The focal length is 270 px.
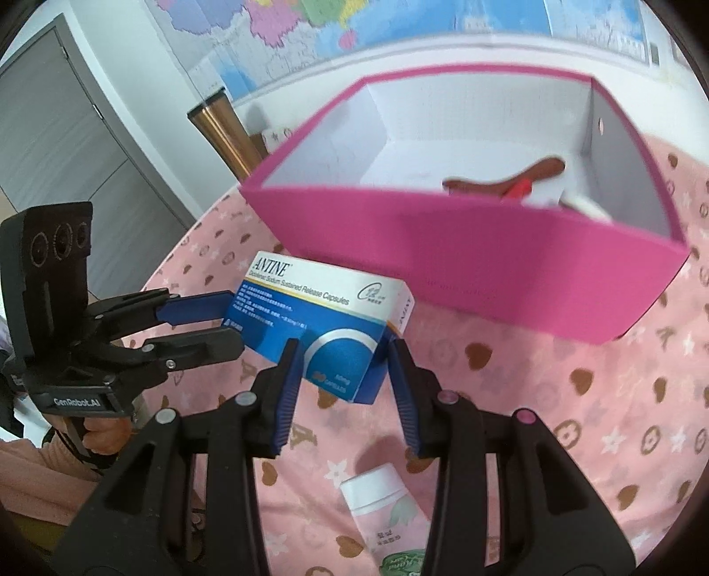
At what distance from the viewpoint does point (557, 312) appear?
0.123 metres

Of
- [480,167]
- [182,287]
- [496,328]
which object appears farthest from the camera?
[182,287]

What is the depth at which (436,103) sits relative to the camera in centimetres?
27.1

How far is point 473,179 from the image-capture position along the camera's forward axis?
0.249m

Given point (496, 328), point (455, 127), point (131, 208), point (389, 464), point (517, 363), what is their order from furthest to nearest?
point (131, 208)
point (455, 127)
point (496, 328)
point (517, 363)
point (389, 464)

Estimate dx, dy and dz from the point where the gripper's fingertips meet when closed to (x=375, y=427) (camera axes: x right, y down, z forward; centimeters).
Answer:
(1.9, 6.0, 2.6)

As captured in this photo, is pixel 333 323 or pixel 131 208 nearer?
pixel 333 323

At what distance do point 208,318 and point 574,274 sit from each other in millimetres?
218

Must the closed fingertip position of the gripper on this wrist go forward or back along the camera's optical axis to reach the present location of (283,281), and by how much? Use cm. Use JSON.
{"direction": "forward", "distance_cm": 2.4}

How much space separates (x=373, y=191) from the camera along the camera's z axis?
5.06 inches

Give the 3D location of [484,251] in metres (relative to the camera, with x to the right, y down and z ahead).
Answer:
(0.069, -0.013, 0.122)

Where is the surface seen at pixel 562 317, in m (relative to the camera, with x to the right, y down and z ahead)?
(0.131, 0.023, 0.122)

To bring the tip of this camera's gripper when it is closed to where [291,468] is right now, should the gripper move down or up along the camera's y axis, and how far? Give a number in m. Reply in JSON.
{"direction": "down", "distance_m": 0.096}

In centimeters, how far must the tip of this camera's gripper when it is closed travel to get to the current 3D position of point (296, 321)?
3.0

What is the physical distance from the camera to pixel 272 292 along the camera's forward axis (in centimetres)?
15.4

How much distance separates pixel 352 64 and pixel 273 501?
1.674 ft

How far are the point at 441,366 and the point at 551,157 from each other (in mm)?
240

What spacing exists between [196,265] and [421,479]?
388 mm

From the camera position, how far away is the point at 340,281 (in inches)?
5.31

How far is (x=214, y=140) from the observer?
42.0 cm

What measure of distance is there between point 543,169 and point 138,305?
0.368 metres

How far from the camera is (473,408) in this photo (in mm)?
69

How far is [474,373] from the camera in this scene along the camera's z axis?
153 millimetres

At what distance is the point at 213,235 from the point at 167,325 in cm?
16.8

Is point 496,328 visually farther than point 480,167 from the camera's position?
No

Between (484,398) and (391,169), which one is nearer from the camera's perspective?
(484,398)

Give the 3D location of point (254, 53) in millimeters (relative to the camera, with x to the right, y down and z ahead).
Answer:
(-168, -423, 363)
